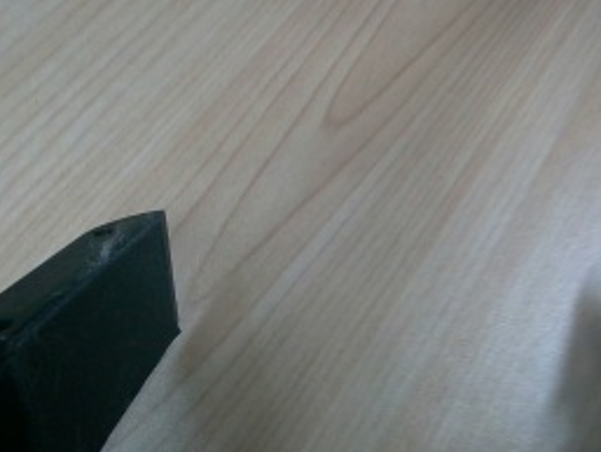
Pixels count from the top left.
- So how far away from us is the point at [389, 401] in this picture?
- 9.7 cm
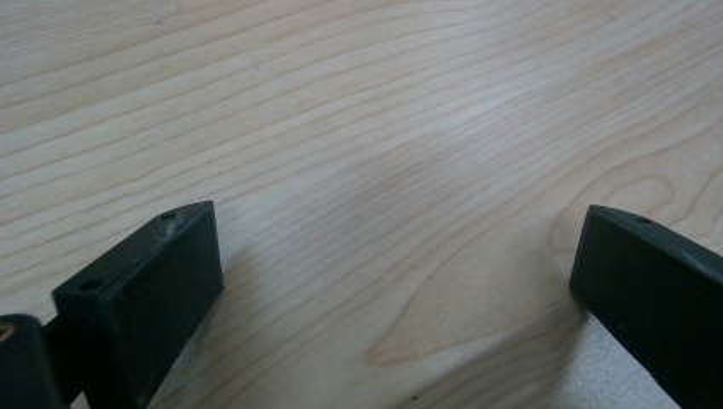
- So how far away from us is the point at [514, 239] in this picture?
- 10.3 cm
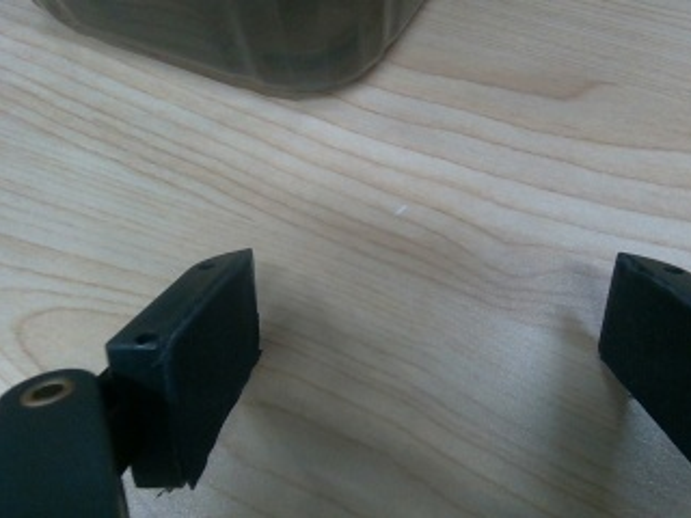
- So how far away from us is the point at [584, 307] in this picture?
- 10.3 cm
